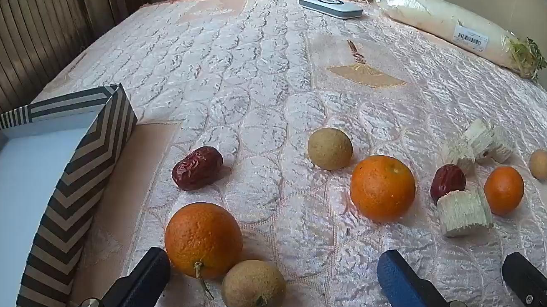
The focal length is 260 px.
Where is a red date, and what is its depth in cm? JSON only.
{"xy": [197, 173], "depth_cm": 13.0}
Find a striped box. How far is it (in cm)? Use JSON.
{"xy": [80, 179], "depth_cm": 11.2}
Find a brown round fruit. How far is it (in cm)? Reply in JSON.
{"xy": [254, 288], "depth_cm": 8.8}
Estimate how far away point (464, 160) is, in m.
0.133
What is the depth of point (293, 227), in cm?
12.4
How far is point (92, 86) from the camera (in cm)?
22.2
